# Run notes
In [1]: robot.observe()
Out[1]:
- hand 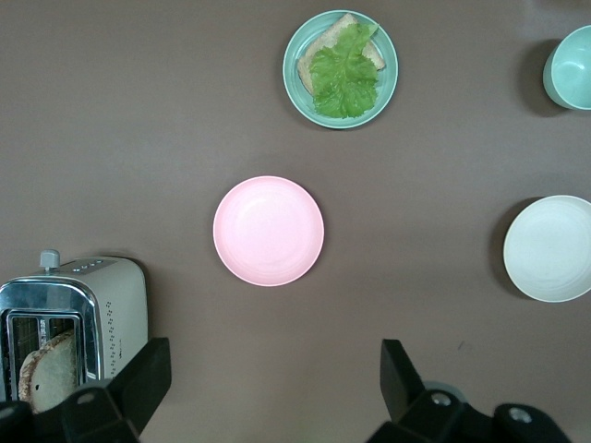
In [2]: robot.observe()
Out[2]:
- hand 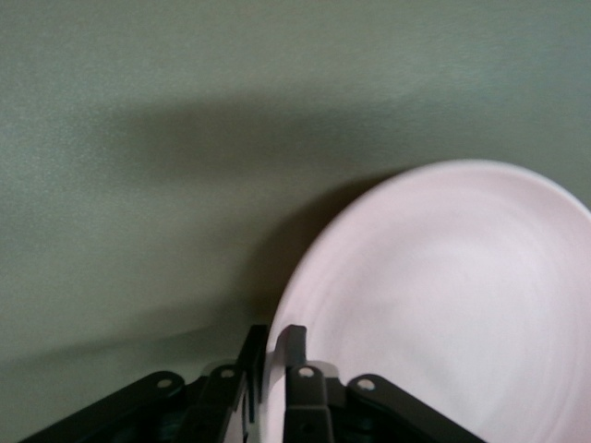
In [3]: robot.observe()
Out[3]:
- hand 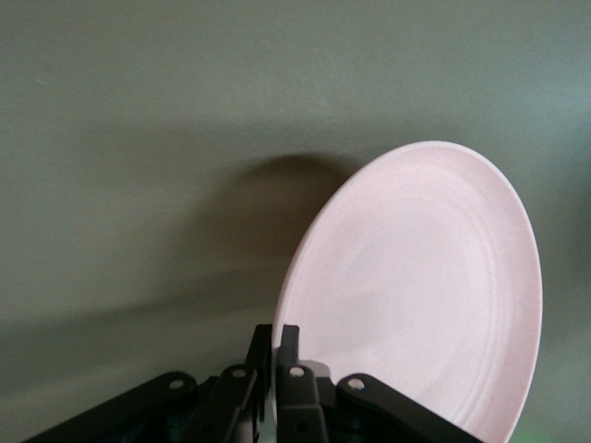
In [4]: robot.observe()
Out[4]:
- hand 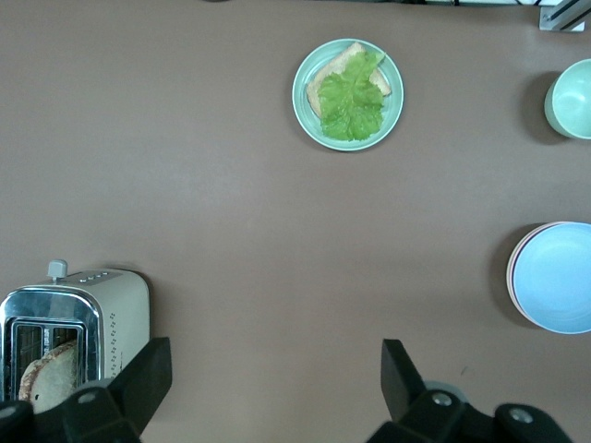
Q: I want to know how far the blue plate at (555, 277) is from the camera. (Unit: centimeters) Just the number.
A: 65.6
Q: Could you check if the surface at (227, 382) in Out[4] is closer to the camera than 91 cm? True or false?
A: true
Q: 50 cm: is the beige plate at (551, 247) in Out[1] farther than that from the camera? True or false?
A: true
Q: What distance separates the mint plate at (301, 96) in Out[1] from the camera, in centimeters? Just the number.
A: 62.9
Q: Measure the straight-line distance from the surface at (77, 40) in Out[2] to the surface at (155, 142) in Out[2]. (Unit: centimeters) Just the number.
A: 4.2
